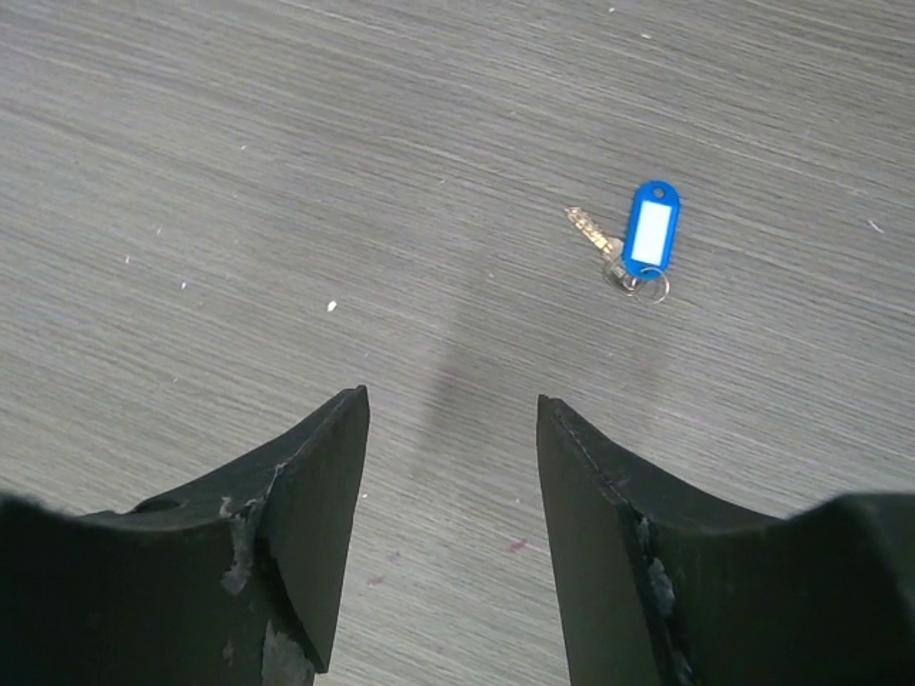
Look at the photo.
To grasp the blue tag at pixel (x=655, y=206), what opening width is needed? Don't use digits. two centimetres
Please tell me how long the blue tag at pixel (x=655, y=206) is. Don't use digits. five centimetres
